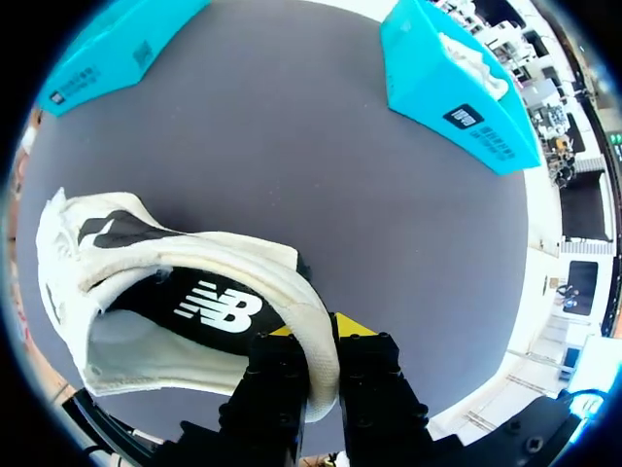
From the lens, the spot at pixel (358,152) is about 24.4cm away.
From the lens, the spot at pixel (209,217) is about 19.5cm away.
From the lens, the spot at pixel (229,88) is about 19.3cm away.
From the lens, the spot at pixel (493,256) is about 34.7cm away.
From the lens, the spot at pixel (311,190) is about 22.7cm away.
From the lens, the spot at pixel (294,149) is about 22.1cm away.
